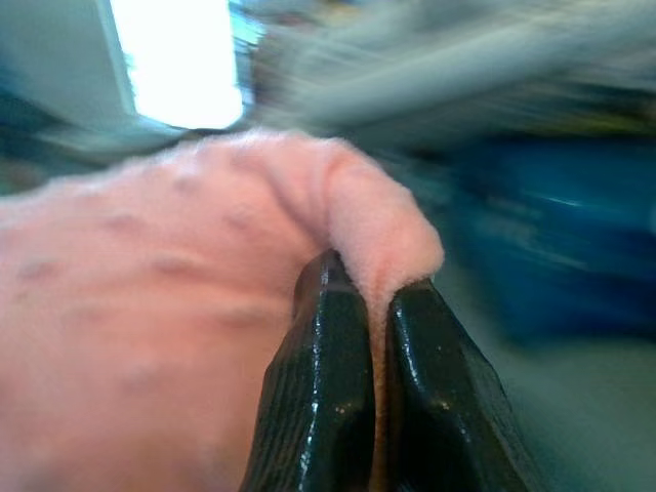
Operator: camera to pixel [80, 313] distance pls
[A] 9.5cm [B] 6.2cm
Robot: A
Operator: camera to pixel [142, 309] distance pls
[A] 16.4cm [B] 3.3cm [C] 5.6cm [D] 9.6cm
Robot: D
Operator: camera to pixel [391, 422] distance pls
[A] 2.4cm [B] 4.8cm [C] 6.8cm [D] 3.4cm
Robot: C
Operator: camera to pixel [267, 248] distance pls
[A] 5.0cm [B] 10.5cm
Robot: B
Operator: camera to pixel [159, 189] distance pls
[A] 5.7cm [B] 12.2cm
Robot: B
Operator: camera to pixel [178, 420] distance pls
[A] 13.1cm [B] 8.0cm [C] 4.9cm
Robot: B
